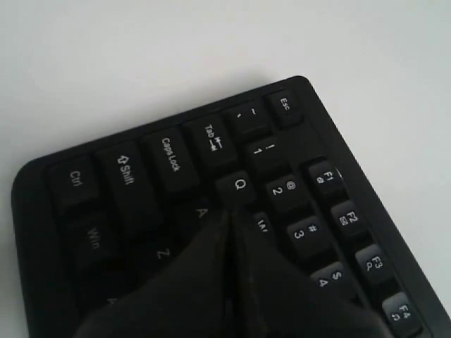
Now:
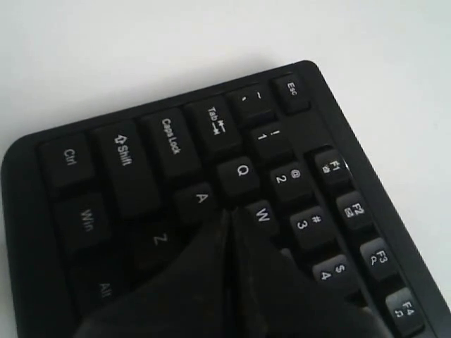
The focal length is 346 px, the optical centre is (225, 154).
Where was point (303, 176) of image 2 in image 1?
[298, 187]
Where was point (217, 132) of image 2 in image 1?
[214, 149]
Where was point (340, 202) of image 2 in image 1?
[334, 211]
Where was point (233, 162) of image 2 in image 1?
[231, 176]
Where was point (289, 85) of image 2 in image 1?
[282, 100]
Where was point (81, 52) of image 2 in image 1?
[83, 77]
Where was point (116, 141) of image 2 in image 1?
[119, 161]
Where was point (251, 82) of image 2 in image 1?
[246, 98]
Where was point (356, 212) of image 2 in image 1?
[350, 220]
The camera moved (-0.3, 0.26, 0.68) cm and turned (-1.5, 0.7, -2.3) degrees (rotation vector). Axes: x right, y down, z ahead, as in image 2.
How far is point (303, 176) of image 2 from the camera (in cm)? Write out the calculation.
In image 1: (298, 187)
Lens distortion: small
Without the rotation = (298, 187) rotated by (1.5, -0.7, 2.3) degrees = (292, 181)
Disparity in x = 292 − 303 = -11 px
Pixels from centre = 292 − 225 = 67 px
Depth = (focal length × move right − pixels from centre × move ahead) / disparity = (346 × (-0.3) − 67 × 0.68) / (-11) = (-103.8 − 45.56) / (-11) = -149.36 / (-11) = 13.6 cm
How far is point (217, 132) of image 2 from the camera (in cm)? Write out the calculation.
In image 1: (214, 149)
Lens distortion: small
Without the rotation = (214, 149) rotated by (1.5, -0.7, 2.3) degrees = (210, 139)
Disparity in x = 210 − 217 = -7 px, too small to triangulate
Estimated depth ≈ 14.1 cm
